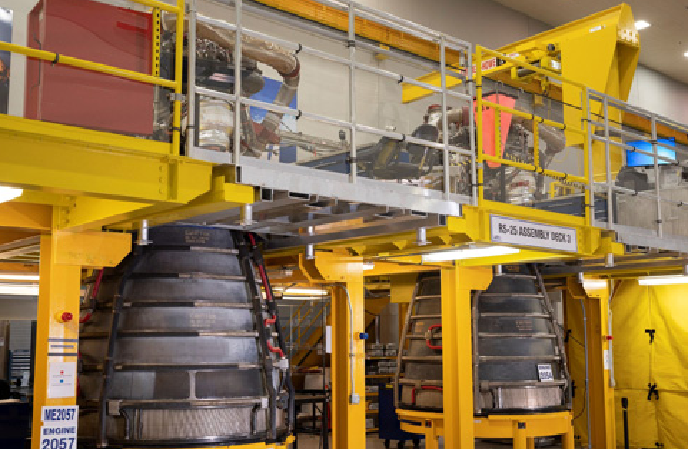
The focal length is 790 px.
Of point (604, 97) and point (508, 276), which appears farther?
point (508, 276)

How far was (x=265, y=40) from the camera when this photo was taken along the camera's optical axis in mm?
7065

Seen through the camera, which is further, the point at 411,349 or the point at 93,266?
the point at 411,349

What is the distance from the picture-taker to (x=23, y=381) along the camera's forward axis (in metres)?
22.7

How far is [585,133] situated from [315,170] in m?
4.94

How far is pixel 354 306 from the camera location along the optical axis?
10407 millimetres

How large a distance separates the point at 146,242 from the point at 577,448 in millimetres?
12877

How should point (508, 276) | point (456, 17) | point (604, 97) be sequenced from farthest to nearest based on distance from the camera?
1. point (456, 17)
2. point (508, 276)
3. point (604, 97)

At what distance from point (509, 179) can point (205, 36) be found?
203 inches

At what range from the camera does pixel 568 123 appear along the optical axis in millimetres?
11205

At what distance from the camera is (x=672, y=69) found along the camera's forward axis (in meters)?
24.7

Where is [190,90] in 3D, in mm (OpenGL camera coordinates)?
(-1153, 1007, -5963)

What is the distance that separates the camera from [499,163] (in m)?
9.00

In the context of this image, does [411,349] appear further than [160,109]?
Yes

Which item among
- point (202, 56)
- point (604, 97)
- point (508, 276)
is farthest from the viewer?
point (508, 276)

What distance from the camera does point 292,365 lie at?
2198 centimetres

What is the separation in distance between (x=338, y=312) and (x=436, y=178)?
2.48 meters

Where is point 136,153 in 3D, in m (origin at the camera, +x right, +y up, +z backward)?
(-1.52, 0.52, -5.78)

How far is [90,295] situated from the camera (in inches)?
338

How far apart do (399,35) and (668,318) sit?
7.94 meters

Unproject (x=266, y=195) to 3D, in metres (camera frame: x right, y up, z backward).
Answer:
(-0.63, 0.24, -6.44)

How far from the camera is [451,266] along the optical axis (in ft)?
39.8

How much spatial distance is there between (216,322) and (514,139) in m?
4.68
